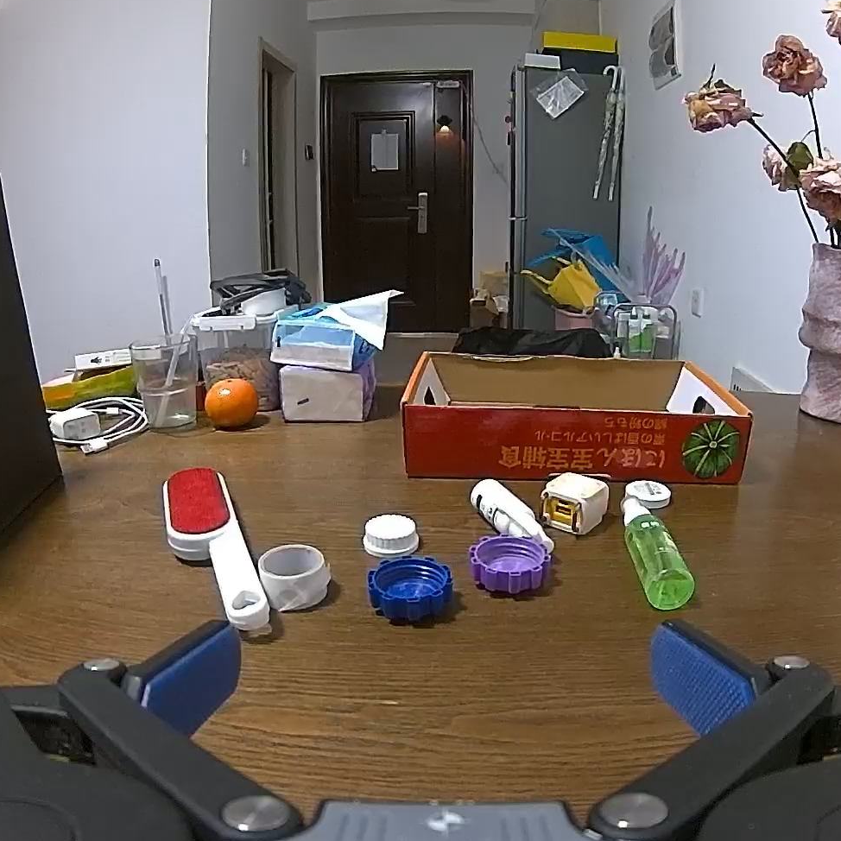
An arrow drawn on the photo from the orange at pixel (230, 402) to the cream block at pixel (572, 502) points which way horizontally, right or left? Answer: right
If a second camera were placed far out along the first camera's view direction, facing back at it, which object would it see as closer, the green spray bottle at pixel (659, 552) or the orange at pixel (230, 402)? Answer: the orange
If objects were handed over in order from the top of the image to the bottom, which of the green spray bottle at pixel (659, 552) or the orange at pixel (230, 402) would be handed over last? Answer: the green spray bottle
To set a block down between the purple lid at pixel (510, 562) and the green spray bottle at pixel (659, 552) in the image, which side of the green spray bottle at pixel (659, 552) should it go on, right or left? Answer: left
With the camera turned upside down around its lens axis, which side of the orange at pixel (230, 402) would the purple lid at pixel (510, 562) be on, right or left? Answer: left
